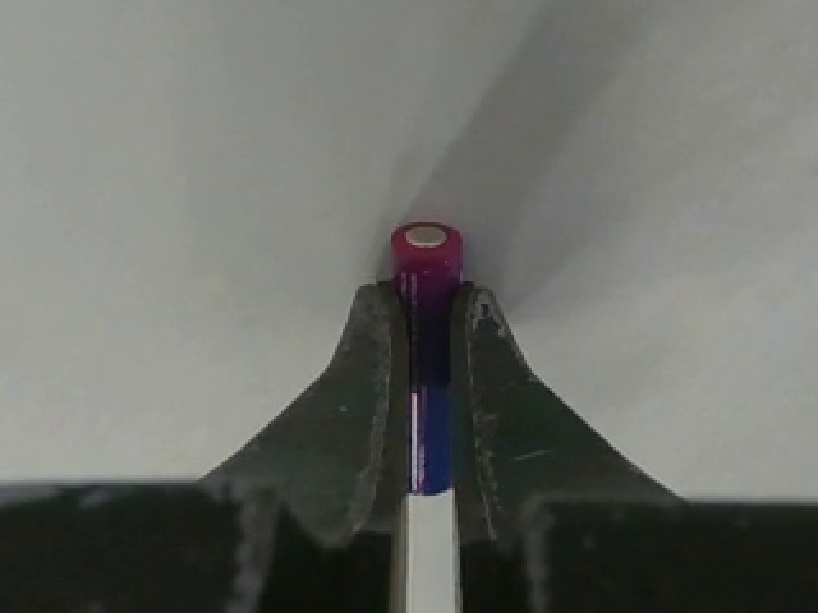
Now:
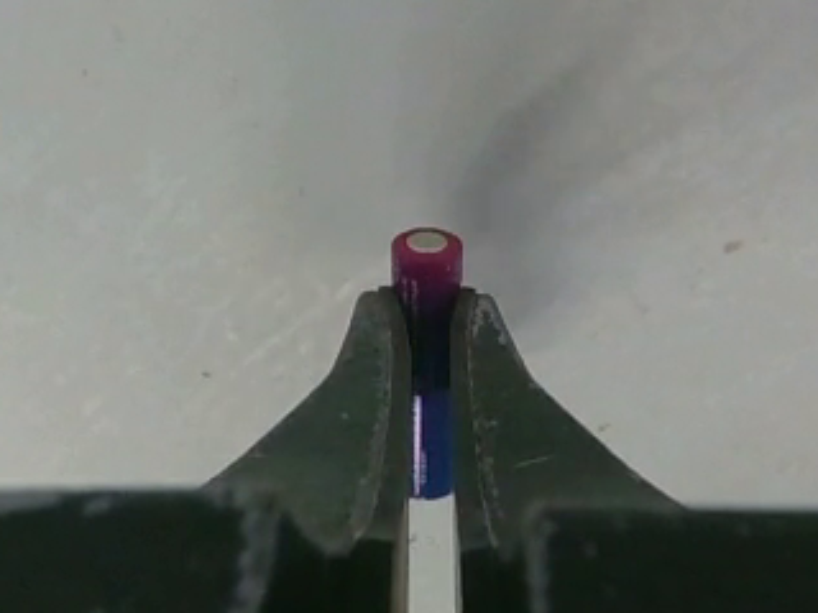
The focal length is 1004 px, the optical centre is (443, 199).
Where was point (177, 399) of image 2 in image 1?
[319, 240]
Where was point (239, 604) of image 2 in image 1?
on the gripper
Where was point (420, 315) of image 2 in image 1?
on the gripper
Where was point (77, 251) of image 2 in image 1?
[164, 83]
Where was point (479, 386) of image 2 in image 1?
on the gripper
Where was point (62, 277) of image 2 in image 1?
[156, 119]
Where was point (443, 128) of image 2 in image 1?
out of view
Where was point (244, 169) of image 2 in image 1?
out of view
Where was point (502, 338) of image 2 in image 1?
on the gripper
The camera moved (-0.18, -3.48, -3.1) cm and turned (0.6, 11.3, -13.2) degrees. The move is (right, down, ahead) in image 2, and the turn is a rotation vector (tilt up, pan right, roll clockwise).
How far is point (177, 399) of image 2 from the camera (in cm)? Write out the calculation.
Match in image 1: (319, 240)
Lens distortion: small
With the camera's turn undone = (319, 240) rotated by (-0.6, -11.3, 13.2) degrees = (104, 198)
Disparity in y = 198 - 399 = -201 px
Pixels from centre = 198 - 199 = -1 px
Depth = (focal length * move down - pixels from centre * move ahead) / disparity = (1004 * (-3.48) - (-1) * (-3.1)) / (-201) = (-3493.92 - 3.1) / (-201) = -3497.02 / (-201) = 17.4 cm
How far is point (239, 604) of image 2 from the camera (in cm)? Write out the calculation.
Match in image 1: it moves with the camera, so can't triangulate
Depth ~ 3.4 cm
